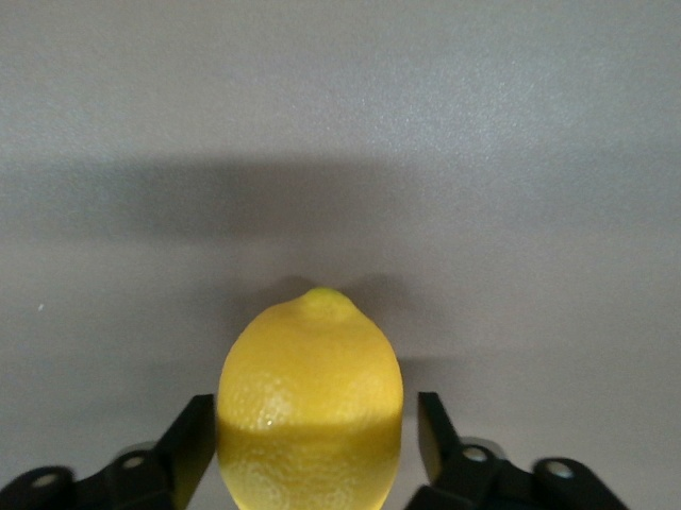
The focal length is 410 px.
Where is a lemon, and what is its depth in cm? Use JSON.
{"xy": [311, 395], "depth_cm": 11.9}
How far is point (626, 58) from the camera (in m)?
0.149
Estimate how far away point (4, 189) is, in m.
0.162
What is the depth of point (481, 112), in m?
0.154
